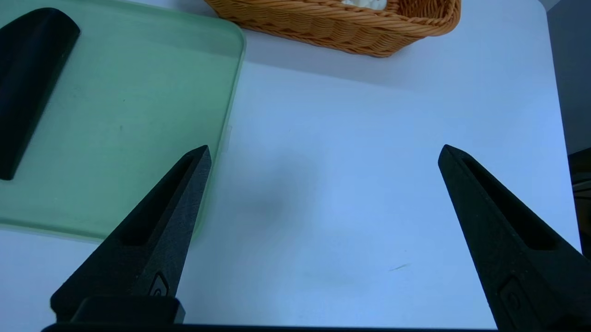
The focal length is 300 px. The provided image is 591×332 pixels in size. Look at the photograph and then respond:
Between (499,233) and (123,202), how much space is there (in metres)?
0.308

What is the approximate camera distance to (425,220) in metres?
0.317

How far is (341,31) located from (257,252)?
251 millimetres

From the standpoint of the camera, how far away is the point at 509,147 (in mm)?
357

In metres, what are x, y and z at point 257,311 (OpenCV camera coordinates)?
(-0.037, 0.132, 0.274)

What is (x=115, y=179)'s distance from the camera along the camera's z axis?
0.971ft

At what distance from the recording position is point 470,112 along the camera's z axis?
1.205ft

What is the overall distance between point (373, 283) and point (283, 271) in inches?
3.52

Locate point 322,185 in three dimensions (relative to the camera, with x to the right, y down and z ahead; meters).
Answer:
(0.027, 0.019, 0.318)

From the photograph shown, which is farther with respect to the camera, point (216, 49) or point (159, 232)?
point (216, 49)

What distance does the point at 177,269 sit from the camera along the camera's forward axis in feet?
0.284

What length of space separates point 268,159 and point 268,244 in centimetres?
8.9

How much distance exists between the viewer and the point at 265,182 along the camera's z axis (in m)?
0.313

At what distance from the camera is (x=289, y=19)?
32.1cm

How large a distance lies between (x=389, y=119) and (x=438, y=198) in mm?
105

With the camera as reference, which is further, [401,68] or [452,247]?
[401,68]

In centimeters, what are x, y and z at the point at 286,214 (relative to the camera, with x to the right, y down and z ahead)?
(-1.2, 4.7, 30.4)

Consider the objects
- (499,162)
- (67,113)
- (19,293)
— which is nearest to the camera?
(19,293)

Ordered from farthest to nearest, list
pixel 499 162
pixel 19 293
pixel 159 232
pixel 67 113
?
1. pixel 499 162
2. pixel 67 113
3. pixel 19 293
4. pixel 159 232

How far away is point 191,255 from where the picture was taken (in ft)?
0.929

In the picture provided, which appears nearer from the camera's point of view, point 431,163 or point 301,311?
point 301,311

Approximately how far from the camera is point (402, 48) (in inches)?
13.76

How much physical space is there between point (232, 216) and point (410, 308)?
0.642ft
